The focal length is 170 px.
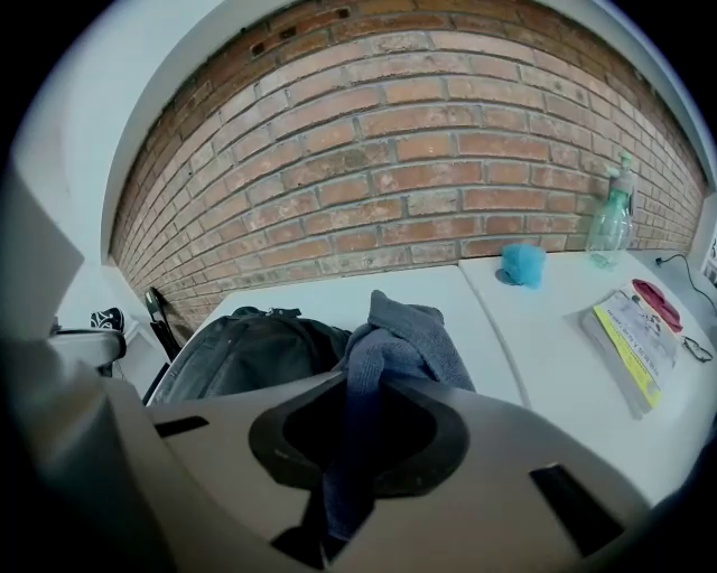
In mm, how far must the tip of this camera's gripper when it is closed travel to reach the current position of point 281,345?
89

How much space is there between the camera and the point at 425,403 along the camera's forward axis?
0.062 meters

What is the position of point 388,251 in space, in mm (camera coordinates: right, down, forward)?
(66, -90, 405)

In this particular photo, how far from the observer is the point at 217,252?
0.476m

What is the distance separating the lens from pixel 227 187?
13.47 inches

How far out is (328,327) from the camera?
0.173 meters

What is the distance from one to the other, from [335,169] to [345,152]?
0.132ft

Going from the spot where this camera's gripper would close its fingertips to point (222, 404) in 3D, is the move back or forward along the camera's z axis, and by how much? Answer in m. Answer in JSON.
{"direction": "back", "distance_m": 0.064}

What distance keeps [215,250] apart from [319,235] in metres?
0.409

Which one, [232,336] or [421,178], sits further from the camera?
[421,178]

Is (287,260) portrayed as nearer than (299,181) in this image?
No

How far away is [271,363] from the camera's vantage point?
14.4 cm

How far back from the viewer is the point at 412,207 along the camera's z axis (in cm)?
33.6

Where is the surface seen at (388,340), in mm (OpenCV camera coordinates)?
(16, 32, 98)

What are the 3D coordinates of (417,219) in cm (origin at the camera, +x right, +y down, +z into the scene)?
(12.5, -15.2, 35.0)

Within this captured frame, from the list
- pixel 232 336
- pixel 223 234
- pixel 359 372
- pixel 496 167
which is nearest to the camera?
pixel 359 372

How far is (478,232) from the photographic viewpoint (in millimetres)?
341

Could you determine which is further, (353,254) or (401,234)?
(353,254)

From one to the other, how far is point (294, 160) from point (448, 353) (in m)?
0.431

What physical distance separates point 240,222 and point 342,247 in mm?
310

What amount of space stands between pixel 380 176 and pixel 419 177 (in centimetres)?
8.0

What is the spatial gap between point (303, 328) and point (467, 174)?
40.9 centimetres

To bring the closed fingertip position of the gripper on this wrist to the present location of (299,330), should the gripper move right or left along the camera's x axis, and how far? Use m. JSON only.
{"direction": "left", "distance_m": 0.058}

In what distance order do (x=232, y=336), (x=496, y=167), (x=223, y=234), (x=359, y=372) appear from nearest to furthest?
(x=359, y=372)
(x=232, y=336)
(x=496, y=167)
(x=223, y=234)

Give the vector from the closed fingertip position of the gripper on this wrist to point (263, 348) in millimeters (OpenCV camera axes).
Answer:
(-94, 10, 47)

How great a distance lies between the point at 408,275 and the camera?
1.330 feet

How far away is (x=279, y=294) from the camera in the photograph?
0.480 m
